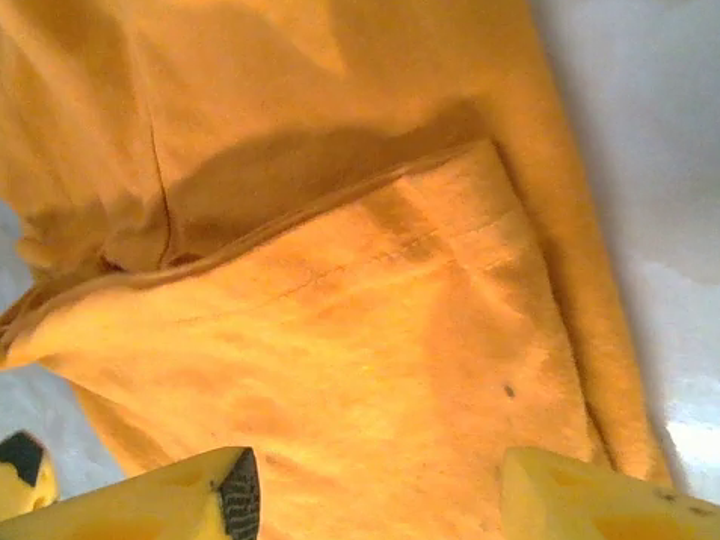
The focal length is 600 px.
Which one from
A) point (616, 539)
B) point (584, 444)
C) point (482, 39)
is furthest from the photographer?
point (584, 444)

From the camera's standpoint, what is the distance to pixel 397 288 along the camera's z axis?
0.406 ft

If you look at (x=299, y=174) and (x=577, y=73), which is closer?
(x=577, y=73)

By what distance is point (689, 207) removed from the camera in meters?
0.10

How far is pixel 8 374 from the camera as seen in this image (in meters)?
0.36

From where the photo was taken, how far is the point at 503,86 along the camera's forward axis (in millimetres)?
103

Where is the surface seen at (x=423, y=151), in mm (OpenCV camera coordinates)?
(12, -23, 115)

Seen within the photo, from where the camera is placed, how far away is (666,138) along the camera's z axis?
0.10 meters

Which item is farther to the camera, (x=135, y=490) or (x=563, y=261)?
(x=563, y=261)

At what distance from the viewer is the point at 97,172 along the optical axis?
0.19 meters

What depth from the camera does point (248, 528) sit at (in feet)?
0.31

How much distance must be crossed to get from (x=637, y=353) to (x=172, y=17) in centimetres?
12.5

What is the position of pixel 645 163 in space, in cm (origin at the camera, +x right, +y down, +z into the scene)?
(5.1, -1.9, 10.3)

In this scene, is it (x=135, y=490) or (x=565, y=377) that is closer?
(x=135, y=490)

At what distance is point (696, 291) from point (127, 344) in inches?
6.08

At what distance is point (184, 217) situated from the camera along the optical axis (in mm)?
160

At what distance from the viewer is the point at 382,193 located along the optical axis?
113 millimetres

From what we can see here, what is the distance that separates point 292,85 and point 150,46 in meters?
0.04

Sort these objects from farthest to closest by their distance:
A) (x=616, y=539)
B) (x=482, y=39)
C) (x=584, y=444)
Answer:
(x=584, y=444)
(x=482, y=39)
(x=616, y=539)

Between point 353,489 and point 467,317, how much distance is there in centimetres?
7.1

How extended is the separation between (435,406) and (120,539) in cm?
8.0

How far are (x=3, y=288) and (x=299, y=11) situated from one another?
267 millimetres

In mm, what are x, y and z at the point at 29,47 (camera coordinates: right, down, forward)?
(-96, -65, 172)
